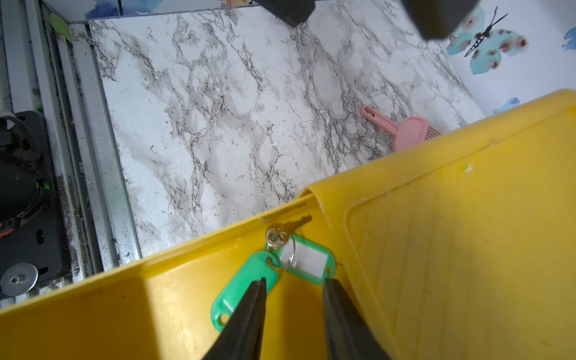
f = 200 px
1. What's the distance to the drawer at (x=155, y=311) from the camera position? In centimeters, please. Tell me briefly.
Looks like 11.5 centimetres.
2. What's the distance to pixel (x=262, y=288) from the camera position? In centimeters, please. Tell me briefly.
Looks like 9.2 centimetres.
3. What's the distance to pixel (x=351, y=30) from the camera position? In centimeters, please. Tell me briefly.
Looks like 44.2 centimetres.
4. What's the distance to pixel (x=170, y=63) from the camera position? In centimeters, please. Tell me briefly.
Looks like 32.7 centimetres.
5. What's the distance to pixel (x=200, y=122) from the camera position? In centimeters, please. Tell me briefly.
Looks like 30.9 centimetres.
